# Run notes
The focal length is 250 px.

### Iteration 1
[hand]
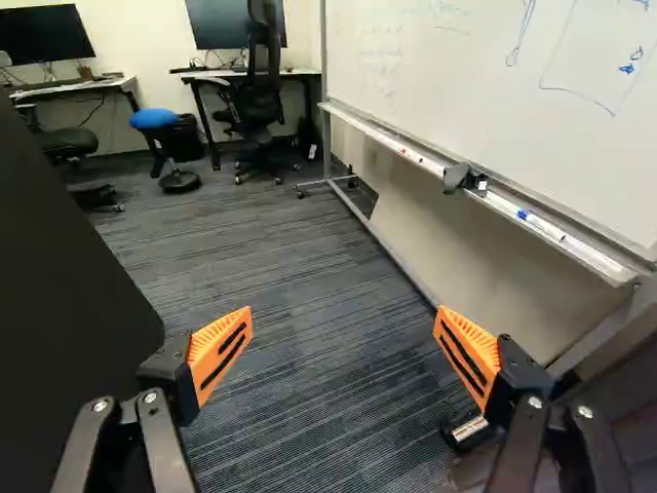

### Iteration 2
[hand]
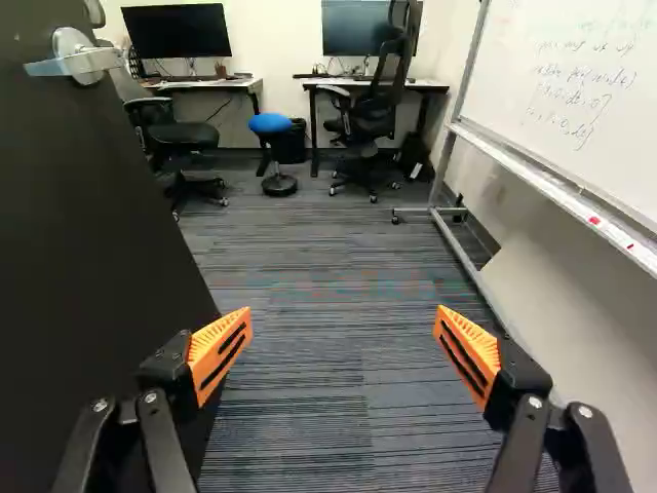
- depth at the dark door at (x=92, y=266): 1.3 ft
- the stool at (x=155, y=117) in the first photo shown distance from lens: 5.7 ft
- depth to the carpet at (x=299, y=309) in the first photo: 3.9 ft
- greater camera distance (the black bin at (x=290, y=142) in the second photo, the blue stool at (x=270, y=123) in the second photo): the black bin
